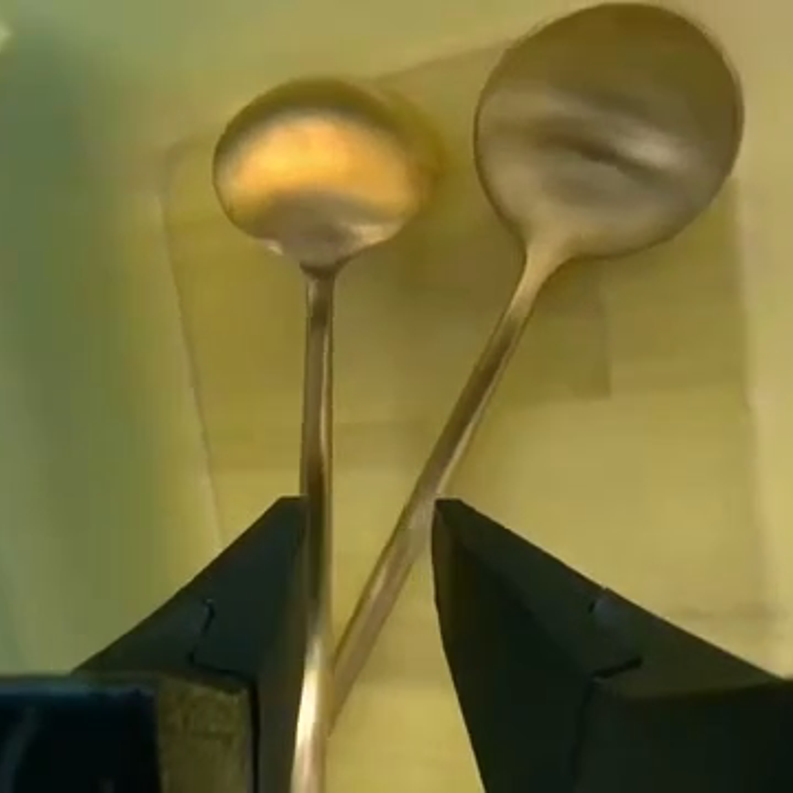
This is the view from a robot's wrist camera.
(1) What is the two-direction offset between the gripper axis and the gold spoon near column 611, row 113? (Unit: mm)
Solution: Right: 33 millimeters; up: 60 millimeters
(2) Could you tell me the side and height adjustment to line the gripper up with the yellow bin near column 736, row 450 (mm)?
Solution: Right: 64 millimeters; up: 6 millimeters
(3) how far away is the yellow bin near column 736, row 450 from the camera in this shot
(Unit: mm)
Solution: Approx. 122 millimeters
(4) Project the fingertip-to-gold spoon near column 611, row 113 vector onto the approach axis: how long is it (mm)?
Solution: Approx. 12 millimeters
